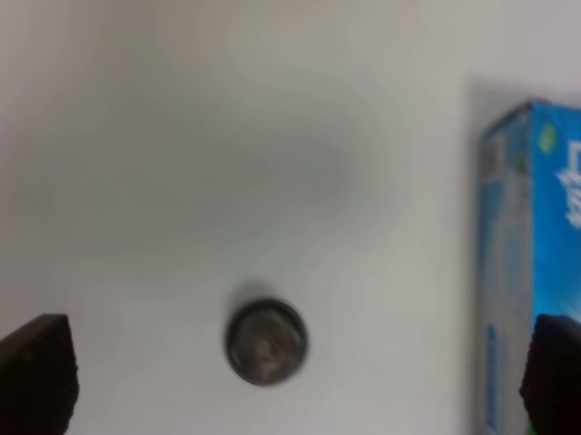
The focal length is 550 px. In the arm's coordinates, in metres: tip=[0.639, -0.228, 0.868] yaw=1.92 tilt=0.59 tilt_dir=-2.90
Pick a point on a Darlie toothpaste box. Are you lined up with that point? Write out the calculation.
Darlie toothpaste box: pixel (529, 256)
Spot straight below the gripper: (274, 343)
Offset right in the picture ≈ 0.089 m
Offset up in the picture ≈ 0.030 m
Picture right, in the arm's axes = (cos(yaw), sin(yaw)) = (cos(1.92), sin(1.92)) = (-0.342, 0.940)
Picture up, in the arm's axes = (-sin(yaw), cos(yaw)) = (-0.940, -0.342)
Move = offset right × picture right + offset up × picture up = 0.089 × (-0.342, 0.940) + 0.030 × (-0.940, -0.342) = (-0.059, 0.073) m
New position = tip + move = (0.639, -0.228) + (-0.059, 0.073) = (0.580, -0.155) m
Distance to move = √((-0.059)² + 0.073²) = 0.094 m
Lined up (within 0.02 m)? 0.094 ≥ 0.02, so no
